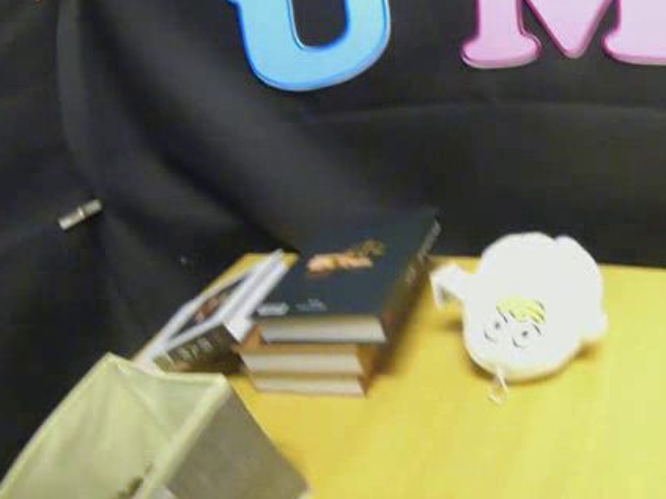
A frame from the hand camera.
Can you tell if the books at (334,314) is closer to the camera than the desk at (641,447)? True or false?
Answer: False
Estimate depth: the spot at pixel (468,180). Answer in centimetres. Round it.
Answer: About 84 centimetres
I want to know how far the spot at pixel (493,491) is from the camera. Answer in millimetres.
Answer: About 390 millimetres
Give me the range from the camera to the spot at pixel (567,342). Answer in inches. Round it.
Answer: About 19 inches
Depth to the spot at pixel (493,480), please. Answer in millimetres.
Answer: About 401 millimetres
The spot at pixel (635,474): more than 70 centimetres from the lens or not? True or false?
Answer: False
